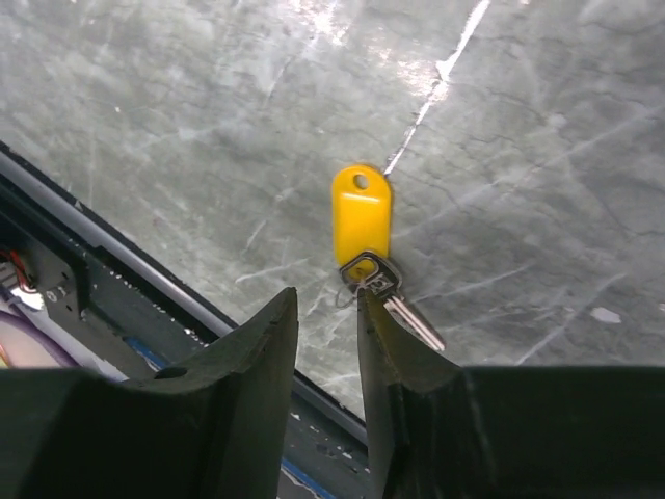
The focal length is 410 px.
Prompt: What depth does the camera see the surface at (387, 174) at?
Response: 5.5 in

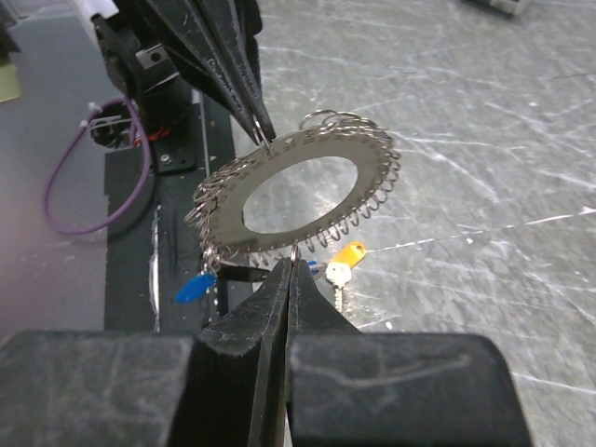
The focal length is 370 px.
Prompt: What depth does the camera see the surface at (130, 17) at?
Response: 7.7 in

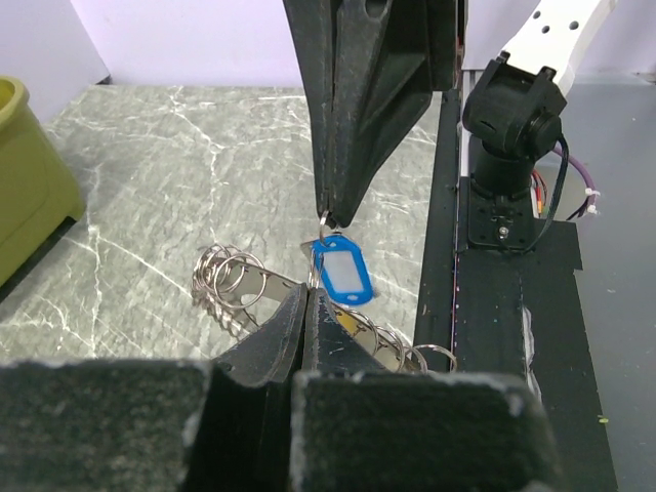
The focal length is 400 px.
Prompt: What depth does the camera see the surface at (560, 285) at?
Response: 15.5 in

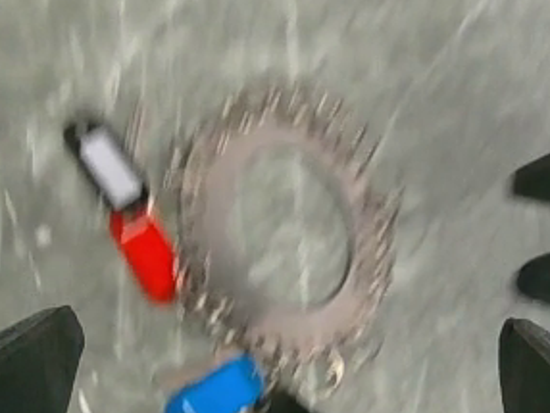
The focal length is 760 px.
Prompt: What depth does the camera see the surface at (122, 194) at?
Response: 13.2 in

